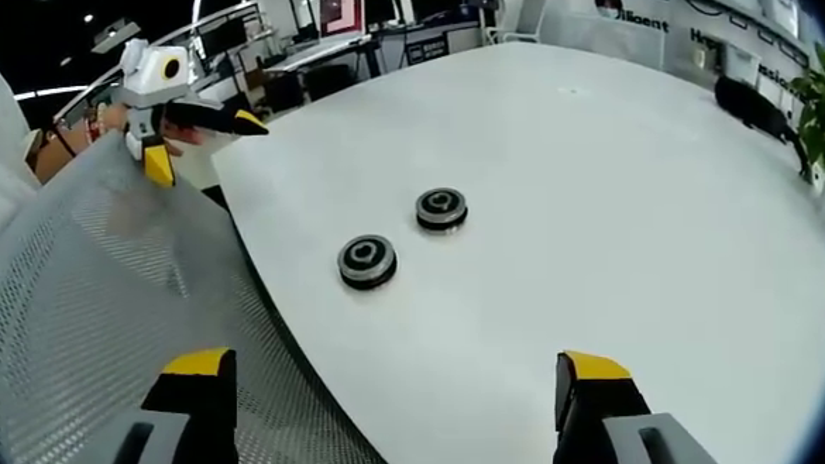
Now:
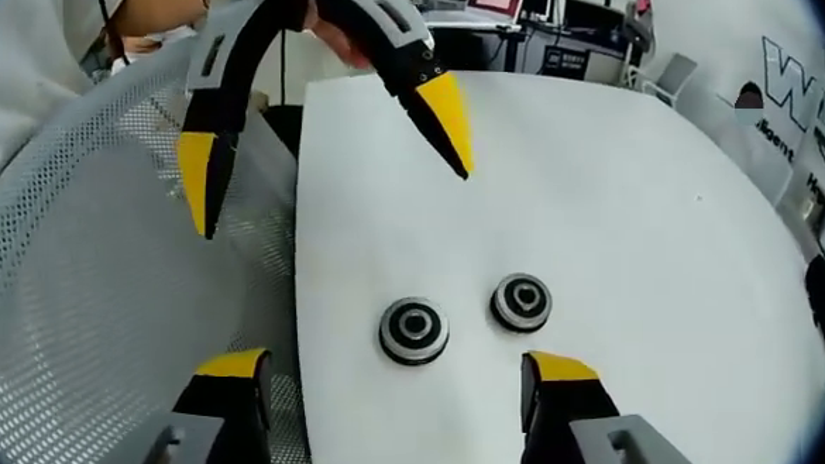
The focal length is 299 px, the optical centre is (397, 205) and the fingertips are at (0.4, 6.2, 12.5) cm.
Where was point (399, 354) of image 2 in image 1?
[361, 279]
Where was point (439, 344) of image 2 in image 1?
[387, 256]
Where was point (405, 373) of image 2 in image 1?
[374, 294]
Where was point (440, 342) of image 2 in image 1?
[386, 254]
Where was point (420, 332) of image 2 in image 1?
[369, 254]
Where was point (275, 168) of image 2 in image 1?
[212, 220]
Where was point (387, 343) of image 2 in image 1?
[348, 276]
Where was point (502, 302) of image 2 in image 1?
[423, 211]
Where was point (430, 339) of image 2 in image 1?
[380, 256]
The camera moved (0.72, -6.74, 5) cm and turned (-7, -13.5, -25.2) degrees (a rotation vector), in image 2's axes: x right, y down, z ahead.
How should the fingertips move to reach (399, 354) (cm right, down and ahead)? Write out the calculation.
Same point in image 1: (361, 279)
Lens distortion: too large to triangulate
Estimated depth ≈ 16.3 cm
Right of the camera ≈ 0.1 cm
Down from the camera ≈ 8.9 cm
From the fingertips = (right, down, depth) − fingertips = (0.1, 8.9, 16.3) − (0.4, 6.2, 12.5) = (-0.3, 2.7, 3.8) cm
Is that point where the fingertips would close? no
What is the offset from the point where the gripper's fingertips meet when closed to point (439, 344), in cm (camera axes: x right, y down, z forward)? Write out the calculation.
Same point in image 1: (387, 256)
Lens distortion: too large to triangulate
Estimated depth ≈ 16.3 cm
Right of the camera ≈ 2.5 cm
Down from the camera ≈ 8.3 cm
From the fingertips = (right, down, depth) − fingertips = (2.5, 8.3, 16.3) − (0.4, 6.2, 12.5) = (2.1, 2.1, 3.8) cm
Is that point where the fingertips would close? no
